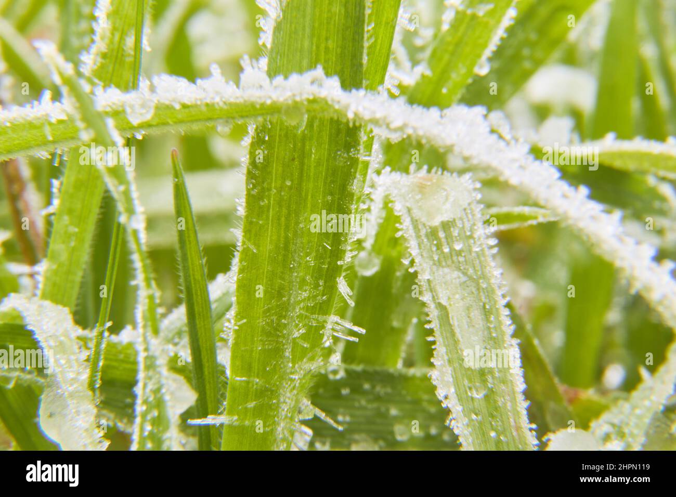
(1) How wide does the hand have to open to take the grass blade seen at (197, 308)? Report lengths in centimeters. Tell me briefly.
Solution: roughly 0.2 cm
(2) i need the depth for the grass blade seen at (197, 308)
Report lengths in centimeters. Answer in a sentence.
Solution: The camera is 6.3 cm from the grass blade seen at (197, 308).
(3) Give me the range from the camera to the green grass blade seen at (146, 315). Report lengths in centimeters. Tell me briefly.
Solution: Around 6.1 cm.
